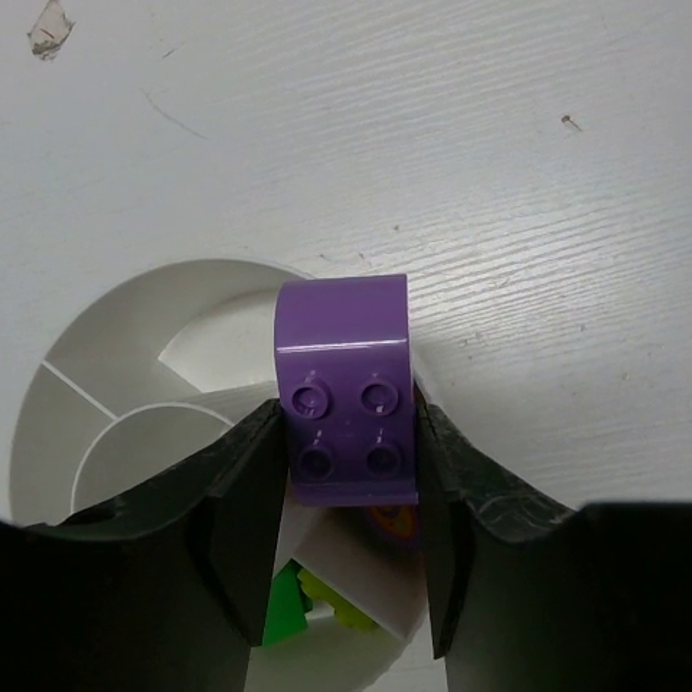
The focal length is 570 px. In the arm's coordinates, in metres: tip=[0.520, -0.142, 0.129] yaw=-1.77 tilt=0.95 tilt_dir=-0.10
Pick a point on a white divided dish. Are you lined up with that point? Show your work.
White divided dish: at (167, 359)
Where the gripper would land if lowered straight down: (352, 415)
Gap right in the picture ≈ -0.101 m
Gap up in the picture ≈ 0.019 m
Picture right, in the arm's axes = (cos(yaw), sin(yaw)) = (cos(-1.77), sin(-1.77)) = (-0.198, -0.980)
Picture up, in the arm's axes = (-sin(yaw), cos(yaw)) = (0.980, -0.198)
Move = gap right × picture right + gap up × picture up = -0.101 × (-0.198, -0.980) + 0.019 × (0.980, -0.198) = (0.039, 0.095) m
Goal = tip + move = (0.520, -0.142) + (0.039, 0.095) = (0.559, -0.047) m
Distance to move = √(0.039² + 0.095²) = 0.103 m
Lined up (within 0.02 m)? 0.103 ≥ 0.02, so no
